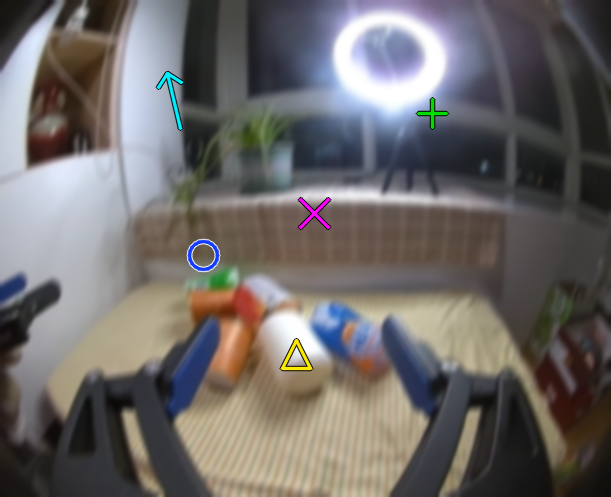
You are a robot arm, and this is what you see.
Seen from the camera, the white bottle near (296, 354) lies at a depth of 247 mm.
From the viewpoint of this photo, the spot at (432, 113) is 928 mm away.
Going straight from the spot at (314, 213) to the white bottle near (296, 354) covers 278 mm.
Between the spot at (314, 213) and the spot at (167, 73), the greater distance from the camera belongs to the spot at (167, 73).
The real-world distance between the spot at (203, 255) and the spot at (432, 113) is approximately 1249 mm.
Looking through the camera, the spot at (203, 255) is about 536 mm away.
